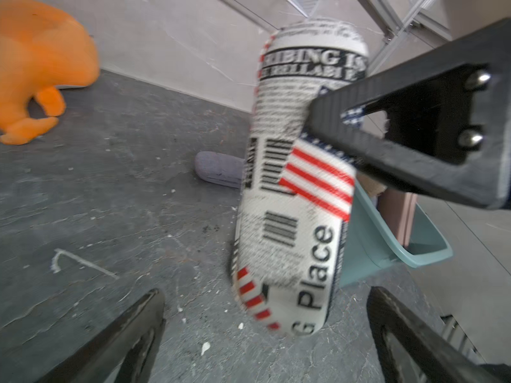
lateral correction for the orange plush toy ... Left 32.8 centimeters.
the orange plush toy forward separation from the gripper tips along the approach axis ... 28.8 centimeters.
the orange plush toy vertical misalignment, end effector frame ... Up 10.6 centimeters.
